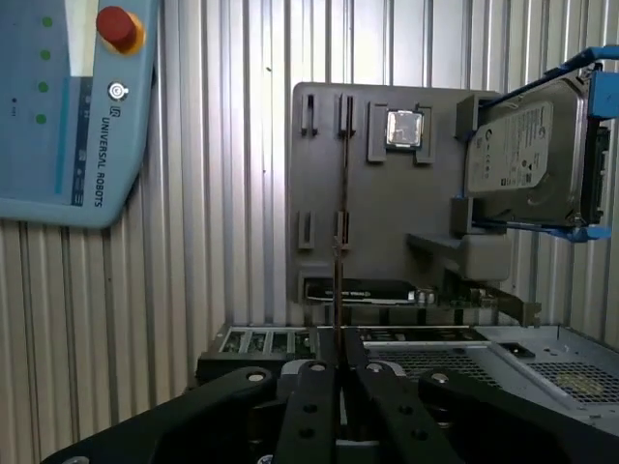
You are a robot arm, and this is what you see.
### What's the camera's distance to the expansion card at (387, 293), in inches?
12.3

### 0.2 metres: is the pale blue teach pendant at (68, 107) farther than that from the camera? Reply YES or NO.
YES

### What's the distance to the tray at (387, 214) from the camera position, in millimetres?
374

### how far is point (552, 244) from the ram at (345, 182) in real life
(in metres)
0.228

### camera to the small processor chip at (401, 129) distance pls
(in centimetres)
35.8

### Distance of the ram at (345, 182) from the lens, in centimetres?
36.5

